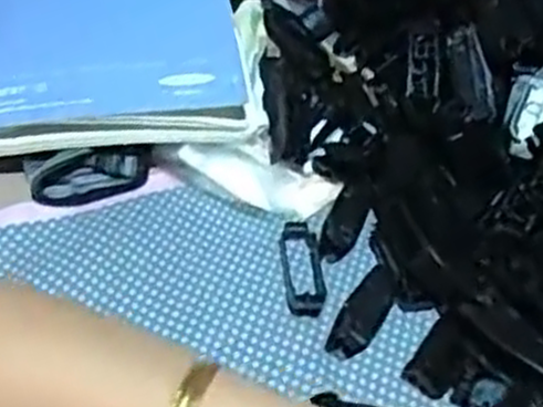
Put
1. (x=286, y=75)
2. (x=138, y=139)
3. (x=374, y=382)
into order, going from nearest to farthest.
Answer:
(x=374, y=382)
(x=138, y=139)
(x=286, y=75)

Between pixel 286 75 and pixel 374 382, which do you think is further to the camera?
pixel 286 75

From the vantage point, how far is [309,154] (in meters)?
0.465

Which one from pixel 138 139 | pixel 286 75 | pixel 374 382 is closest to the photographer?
pixel 374 382

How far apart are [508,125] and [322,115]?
0.330ft

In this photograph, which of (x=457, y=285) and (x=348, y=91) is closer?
(x=457, y=285)

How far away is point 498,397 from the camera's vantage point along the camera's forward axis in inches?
14.57

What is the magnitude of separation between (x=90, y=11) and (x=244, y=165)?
22.8cm

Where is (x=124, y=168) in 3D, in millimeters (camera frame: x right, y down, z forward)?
(-77, -18, 452)

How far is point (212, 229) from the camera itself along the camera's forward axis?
0.442m

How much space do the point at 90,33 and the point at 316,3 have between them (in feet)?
0.609

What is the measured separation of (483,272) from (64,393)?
20.1 centimetres

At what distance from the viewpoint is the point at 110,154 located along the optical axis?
449 millimetres

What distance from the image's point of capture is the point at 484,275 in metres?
0.403

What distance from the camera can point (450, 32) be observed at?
471 millimetres

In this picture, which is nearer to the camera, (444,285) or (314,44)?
(444,285)

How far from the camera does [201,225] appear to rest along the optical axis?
44.3 cm

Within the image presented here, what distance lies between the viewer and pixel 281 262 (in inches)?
16.90

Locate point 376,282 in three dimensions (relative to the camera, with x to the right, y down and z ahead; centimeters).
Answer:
(4.8, 3.6, 40.7)

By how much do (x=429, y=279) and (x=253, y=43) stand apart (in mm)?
194

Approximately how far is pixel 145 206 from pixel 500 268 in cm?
17.6

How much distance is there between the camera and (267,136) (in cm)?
45.9

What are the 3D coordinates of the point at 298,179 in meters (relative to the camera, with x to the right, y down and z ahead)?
(0.014, -0.012, 0.457)
